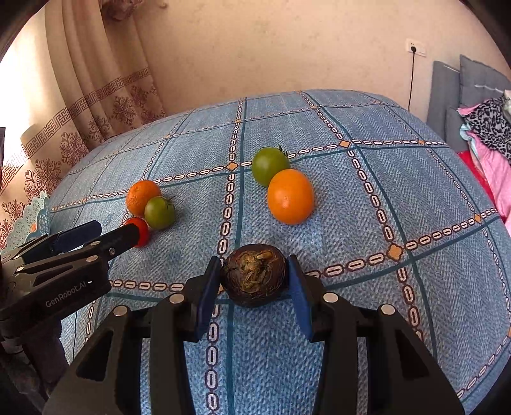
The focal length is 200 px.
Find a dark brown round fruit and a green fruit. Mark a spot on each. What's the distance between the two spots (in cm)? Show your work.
Dark brown round fruit: at (254, 275), depth ≈ 10.0 cm
Green fruit: at (270, 160), depth ≈ 15.9 cm
Offset across the image ≈ 7.7 cm
Depth offset = 15.9 - 10.0 = 5.9 cm
Total distance = √(offset across the image² + depth offset²) = √(7.7² + 5.9²) = 9.7 cm
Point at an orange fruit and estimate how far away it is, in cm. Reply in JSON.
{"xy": [290, 195], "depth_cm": 13.1}
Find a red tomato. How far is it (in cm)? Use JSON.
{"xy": [142, 232], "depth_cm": 15.4}
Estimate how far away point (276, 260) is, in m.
0.11
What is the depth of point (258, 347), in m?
0.09
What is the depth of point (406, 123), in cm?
21.1
